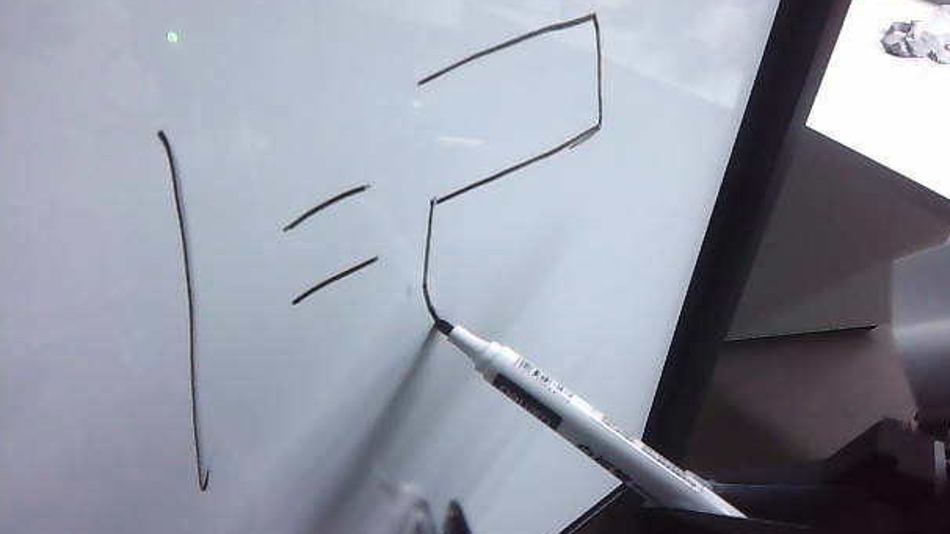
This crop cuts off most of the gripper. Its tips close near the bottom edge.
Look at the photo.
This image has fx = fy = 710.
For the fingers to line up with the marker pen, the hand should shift 0.051 meters right.
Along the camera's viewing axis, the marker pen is 0.252 meters out.
